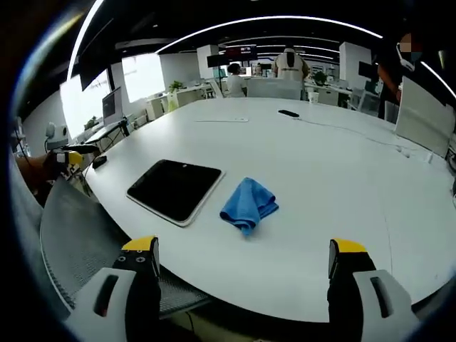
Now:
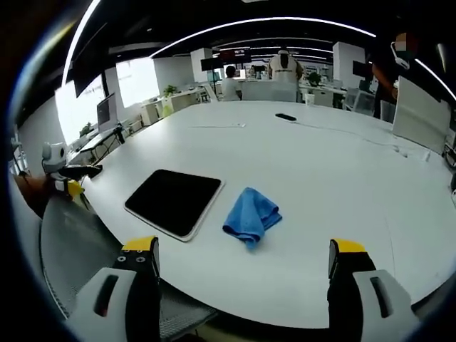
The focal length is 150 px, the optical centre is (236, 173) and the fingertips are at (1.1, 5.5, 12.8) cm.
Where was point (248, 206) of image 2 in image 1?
[245, 195]
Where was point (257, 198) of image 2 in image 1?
[255, 188]
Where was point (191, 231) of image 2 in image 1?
[189, 217]
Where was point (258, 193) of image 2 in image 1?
[257, 183]
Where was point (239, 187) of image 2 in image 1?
[239, 177]
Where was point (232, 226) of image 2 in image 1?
[229, 213]
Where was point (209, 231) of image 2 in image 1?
[206, 217]
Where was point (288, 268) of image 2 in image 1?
[283, 257]
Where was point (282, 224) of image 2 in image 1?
[279, 213]
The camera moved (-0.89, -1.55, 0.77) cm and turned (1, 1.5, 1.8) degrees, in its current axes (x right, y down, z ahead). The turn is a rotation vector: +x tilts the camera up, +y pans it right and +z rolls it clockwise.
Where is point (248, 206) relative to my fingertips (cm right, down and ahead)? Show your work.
Match in image 1: (245, 195)
Lens distortion: small
Corrected for the turn = (245, 195) rotated by (-1, -1.5, -1.8) degrees = (242, 197)
Parallax in y = 197 - 206 = -9 px, too small to triangulate
Depth: about 25.0 cm
Right of the camera: about 2.1 cm
Down from the camera: about 5.7 cm
Offset = (right, down, depth) - fingertips = (2.1, 5.7, 25.0) - (1.1, 5.5, 12.8) = (1.0, 0.2, 12.2) cm
Between the fingers? no
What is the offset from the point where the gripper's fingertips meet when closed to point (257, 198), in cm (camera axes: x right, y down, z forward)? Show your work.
Match in image 1: (255, 188)
Lens distortion: small
Corrected for the turn = (255, 188) rotated by (-1, -1.5, -1.8) degrees = (252, 190)
Parallax in y = 190 - 198 = -8 px, too small to triangulate
Depth: about 26.6 cm
Right of the camera: about 3.9 cm
Down from the camera: about 4.5 cm
Offset = (right, down, depth) - fingertips = (3.9, 4.5, 26.6) - (1.1, 5.5, 12.8) = (2.8, -1.0, 13.8) cm
Between the fingers? no
